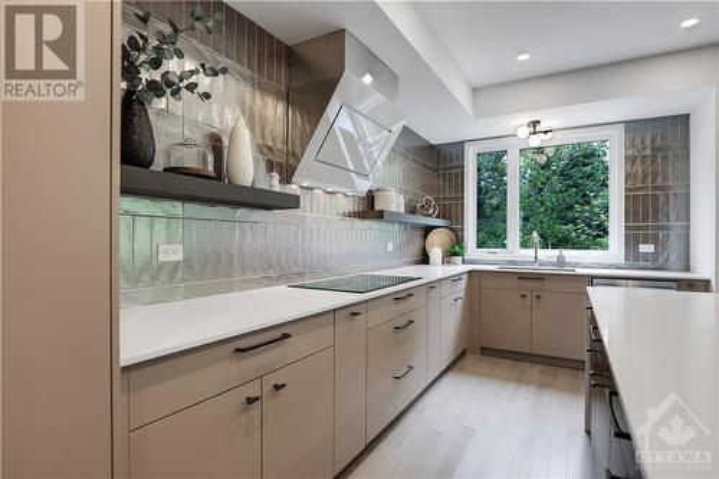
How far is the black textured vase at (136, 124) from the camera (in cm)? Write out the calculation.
Edge pixels: (132, 91), (132, 166)
Real size ≈ 26.2 cm
Size in the image = 166 - 91 = 75 px
Focal length ≈ 360 px
Distance = focal length · real size / size in the image = 360 · 26.2 / 75 = 125.8 cm
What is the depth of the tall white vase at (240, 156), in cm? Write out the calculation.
Edge pixels: (240, 117), (240, 185)
Real size ≈ 31.2 cm
Size in the image = 185 - 117 = 68 px
Distance = focal length · real size / size in the image = 360 · 31.2 / 68 = 165.2 cm
